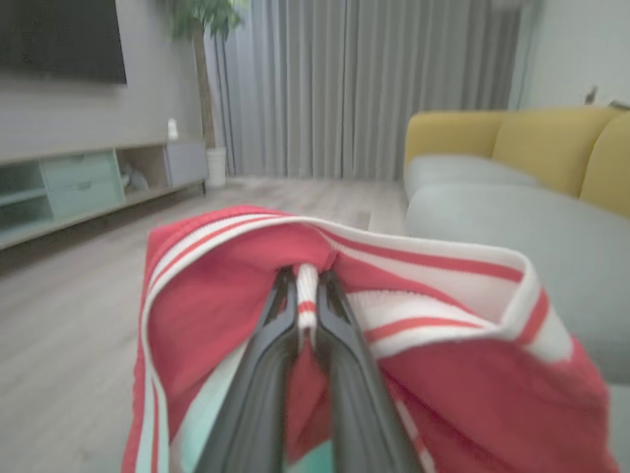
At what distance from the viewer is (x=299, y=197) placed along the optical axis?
8.912ft

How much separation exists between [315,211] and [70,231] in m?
1.562

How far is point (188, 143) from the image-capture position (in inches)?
98.82

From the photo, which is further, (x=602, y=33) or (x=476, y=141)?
(x=476, y=141)

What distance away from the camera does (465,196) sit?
1136mm

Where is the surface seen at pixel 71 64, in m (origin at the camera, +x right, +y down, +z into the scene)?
(-1.405, -1.001, 1.801)

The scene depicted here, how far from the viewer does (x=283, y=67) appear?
3391 mm

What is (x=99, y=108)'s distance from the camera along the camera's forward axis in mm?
2109

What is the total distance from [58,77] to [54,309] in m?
1.390

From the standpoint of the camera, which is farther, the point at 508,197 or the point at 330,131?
the point at 330,131

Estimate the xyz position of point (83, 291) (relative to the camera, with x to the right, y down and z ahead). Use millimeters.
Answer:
(-927, 219, 1234)

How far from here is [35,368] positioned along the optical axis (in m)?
0.835

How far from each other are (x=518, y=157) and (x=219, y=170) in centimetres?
241.9

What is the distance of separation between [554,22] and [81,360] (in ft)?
10.867

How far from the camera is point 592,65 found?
180.3 cm

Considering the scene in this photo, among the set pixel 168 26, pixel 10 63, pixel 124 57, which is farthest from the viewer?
pixel 168 26

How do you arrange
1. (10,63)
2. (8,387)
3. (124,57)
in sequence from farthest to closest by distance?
1. (124,57)
2. (10,63)
3. (8,387)

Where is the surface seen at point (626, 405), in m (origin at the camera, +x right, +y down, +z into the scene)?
(0.282, 0.153, 0.277)

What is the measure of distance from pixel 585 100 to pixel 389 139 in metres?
1.747

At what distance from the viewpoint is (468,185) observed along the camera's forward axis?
1.282 meters

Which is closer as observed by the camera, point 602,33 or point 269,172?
point 602,33

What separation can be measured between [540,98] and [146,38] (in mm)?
3035

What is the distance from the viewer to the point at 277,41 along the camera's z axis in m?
3.329
